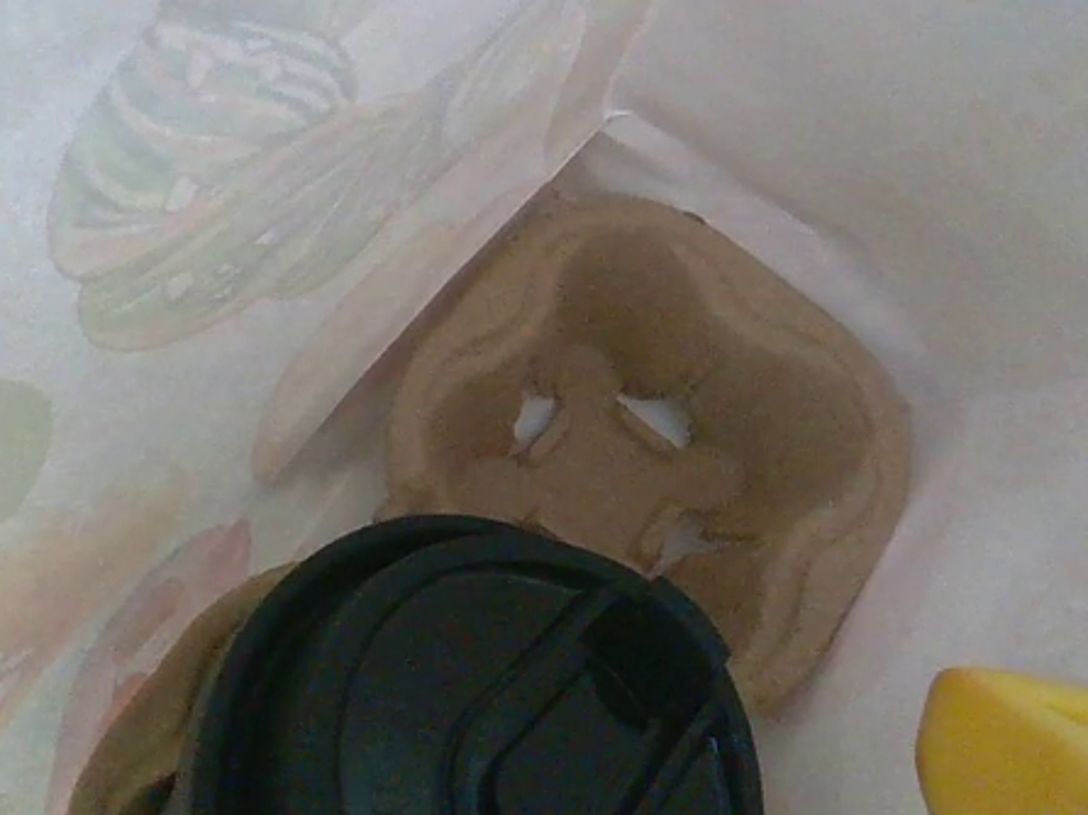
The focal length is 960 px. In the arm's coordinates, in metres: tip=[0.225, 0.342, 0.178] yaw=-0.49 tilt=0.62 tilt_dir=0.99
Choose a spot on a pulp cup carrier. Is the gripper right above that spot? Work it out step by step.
Pulp cup carrier: pixel (733, 389)
Where the gripper would land: (413, 607)
Error right in the image ≈ 0.089 m
Error up in the image ≈ 0.056 m
Image right, in the arm's axes = (cos(yaw), sin(yaw)) = (cos(-0.49), sin(-0.49)) = (0.882, -0.471)
Image up, in the arm's axes = (-sin(yaw), cos(yaw)) = (0.471, 0.882)
Move = error right · image right + error up · image up = 0.089 · (0.882, -0.471) + 0.056 · (0.471, 0.882) = (0.105, 0.007) m
Goal = tip + move = (0.225, 0.342) + (0.105, 0.007) = (0.330, 0.349) m
Distance to move = √(0.105² + 0.007²) = 0.105 m
Lined up (within 0.02 m)? 0.105 ≥ 0.02, so no
